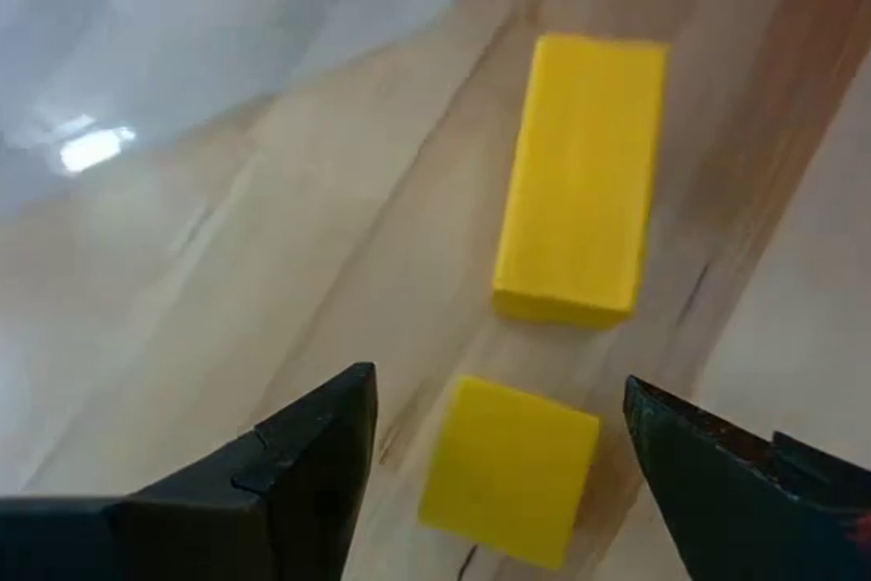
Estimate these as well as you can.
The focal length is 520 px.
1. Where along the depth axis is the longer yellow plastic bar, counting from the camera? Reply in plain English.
The camera's distance to the longer yellow plastic bar comes out to 11.4 centimeters.
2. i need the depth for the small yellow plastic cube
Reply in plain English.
The distance between the lens and the small yellow plastic cube is 10.4 centimeters.
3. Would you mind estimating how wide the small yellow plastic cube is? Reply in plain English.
A gripper closing on the small yellow plastic cube needs an opening of about 3.0 centimeters.
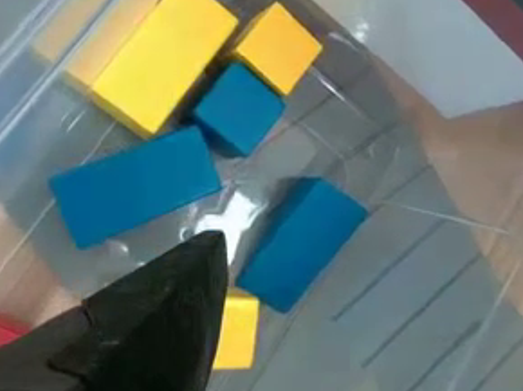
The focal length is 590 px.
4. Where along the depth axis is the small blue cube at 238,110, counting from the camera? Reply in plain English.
The camera's distance to the small blue cube at 238,110 comes out to 25.8 centimeters.
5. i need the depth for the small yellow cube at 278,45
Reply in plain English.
The distance between the lens and the small yellow cube at 278,45 is 27.0 centimeters.
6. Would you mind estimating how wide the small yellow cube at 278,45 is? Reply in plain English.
A gripper closing on the small yellow cube at 278,45 needs an opening of about 3.3 centimeters.
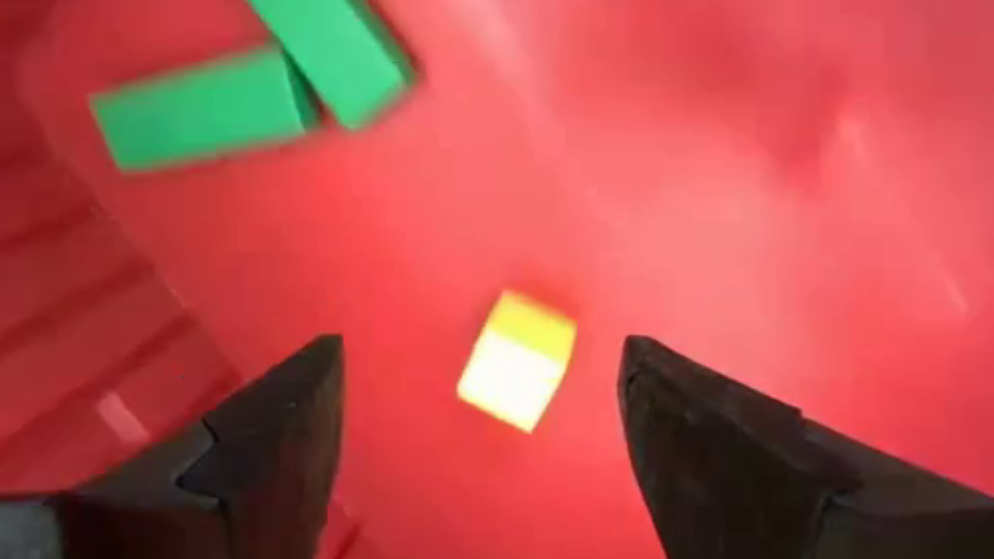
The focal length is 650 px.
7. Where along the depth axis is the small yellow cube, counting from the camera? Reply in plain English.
The camera's distance to the small yellow cube comes out to 22.1 centimeters.
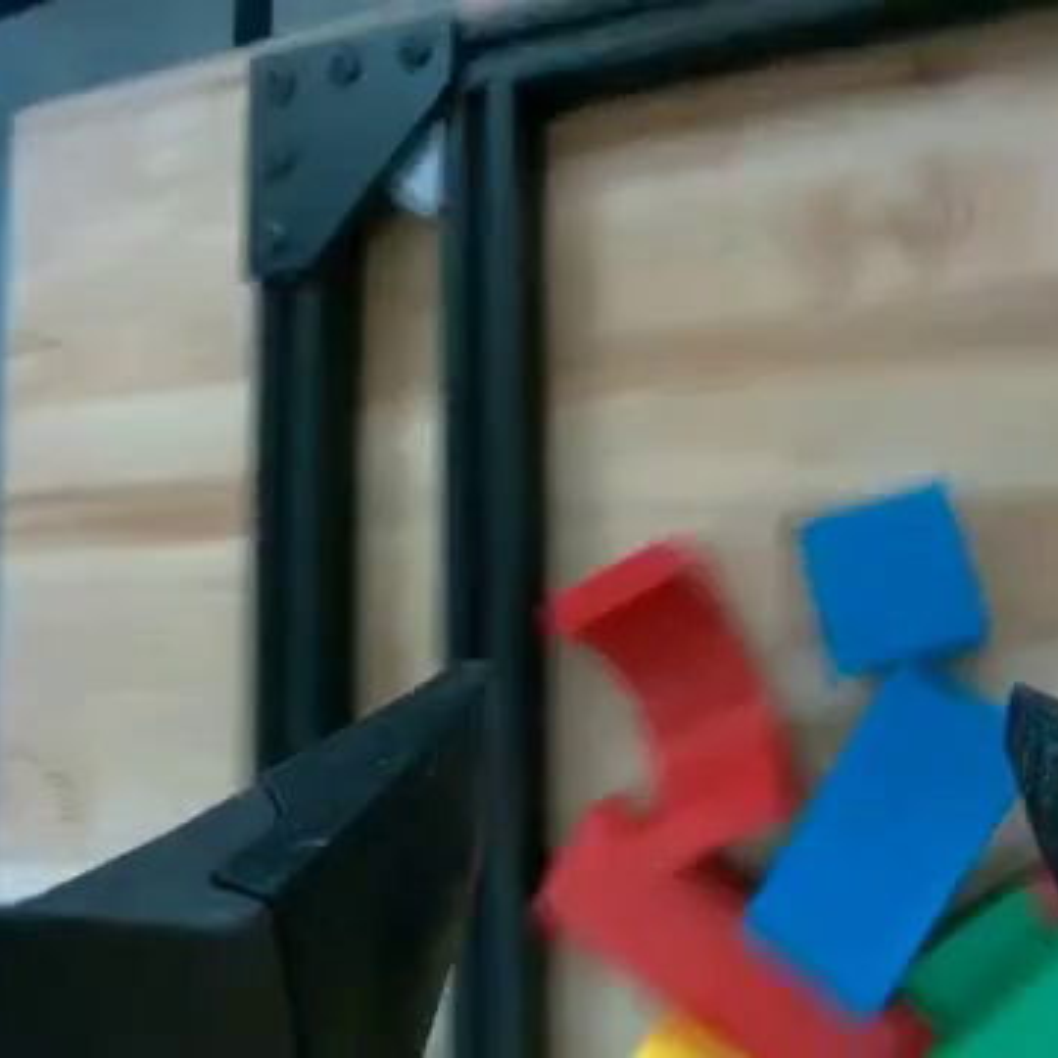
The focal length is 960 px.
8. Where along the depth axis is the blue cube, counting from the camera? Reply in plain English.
The camera's distance to the blue cube comes out to 18.7 centimeters.
